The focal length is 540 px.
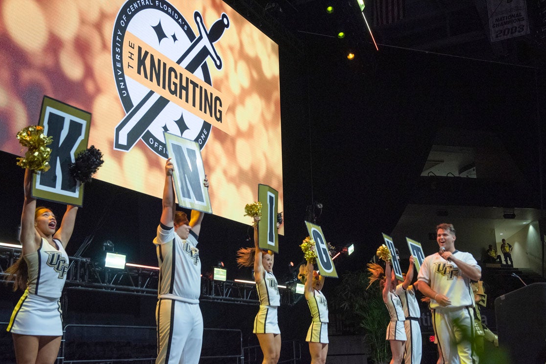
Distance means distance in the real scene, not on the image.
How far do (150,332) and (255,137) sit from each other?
2.96 m

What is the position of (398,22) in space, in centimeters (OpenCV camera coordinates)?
(315, -401, 1369)

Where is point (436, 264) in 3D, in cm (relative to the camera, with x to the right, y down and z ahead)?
(135, 68, 449)

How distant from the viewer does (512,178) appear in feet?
56.8

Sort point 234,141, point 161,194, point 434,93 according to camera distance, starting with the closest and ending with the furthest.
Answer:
point 161,194 → point 234,141 → point 434,93

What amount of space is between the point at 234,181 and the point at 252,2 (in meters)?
3.23

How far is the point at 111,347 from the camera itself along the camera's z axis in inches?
253

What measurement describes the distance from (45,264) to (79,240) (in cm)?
272

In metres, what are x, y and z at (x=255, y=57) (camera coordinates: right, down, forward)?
(-0.26, -1.85, 8.13)

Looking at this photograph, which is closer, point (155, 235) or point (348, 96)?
point (155, 235)

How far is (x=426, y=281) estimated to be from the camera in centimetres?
457

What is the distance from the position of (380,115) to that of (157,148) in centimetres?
588

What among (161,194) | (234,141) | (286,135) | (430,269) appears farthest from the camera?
(286,135)

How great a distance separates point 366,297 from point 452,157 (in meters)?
10.4

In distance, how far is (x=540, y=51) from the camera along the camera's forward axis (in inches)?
425

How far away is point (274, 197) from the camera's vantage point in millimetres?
5518

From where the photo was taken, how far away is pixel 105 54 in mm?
5563

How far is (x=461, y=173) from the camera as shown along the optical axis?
67.3ft

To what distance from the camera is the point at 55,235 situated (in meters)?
3.83

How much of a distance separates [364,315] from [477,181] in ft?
23.6

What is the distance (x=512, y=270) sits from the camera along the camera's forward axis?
50.8 ft

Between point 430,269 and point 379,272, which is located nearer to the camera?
point 430,269

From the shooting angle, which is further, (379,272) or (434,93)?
(434,93)
